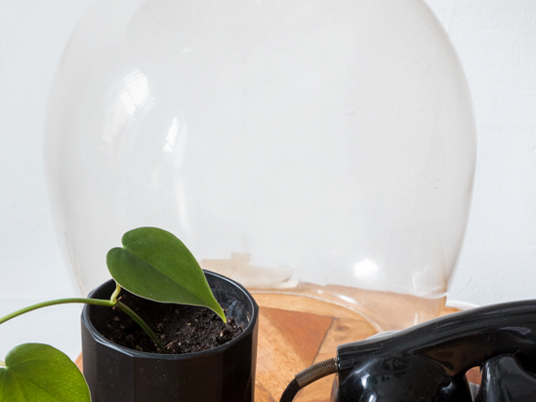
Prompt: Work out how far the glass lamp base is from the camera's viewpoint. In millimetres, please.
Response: 1096 mm.

